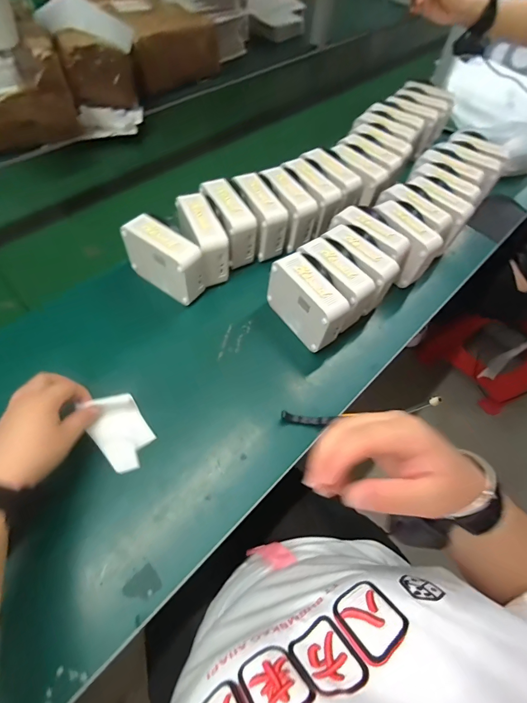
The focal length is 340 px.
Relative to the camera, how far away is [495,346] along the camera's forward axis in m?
1.50

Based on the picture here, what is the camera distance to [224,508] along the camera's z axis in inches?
16.16

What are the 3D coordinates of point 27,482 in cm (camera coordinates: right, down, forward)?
(-22.5, 12.4, 32.2)

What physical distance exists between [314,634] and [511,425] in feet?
4.59

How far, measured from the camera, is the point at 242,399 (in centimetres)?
48.5

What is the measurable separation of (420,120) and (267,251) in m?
0.49

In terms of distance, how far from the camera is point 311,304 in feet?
1.52

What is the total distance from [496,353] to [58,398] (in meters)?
1.72

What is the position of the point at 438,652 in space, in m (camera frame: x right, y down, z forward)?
(0.112, 0.192, 0.216)

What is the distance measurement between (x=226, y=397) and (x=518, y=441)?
1.35 meters

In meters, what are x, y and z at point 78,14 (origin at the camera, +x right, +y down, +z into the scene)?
(-0.399, -0.727, 0.730)

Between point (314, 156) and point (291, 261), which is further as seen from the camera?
point (314, 156)

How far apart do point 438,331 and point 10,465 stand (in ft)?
4.18

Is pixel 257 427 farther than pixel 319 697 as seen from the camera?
Yes

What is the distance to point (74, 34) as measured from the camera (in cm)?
71.5

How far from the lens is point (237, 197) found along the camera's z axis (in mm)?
547

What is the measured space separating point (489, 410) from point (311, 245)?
110.5 cm

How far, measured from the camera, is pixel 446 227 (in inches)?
22.47

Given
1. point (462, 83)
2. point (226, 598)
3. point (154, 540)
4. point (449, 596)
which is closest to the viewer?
point (449, 596)

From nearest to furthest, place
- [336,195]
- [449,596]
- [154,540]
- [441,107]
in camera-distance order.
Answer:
[449,596] → [154,540] → [336,195] → [441,107]

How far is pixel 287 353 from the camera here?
1.707 feet

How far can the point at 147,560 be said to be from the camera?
14.87 inches

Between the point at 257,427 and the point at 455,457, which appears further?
the point at 257,427
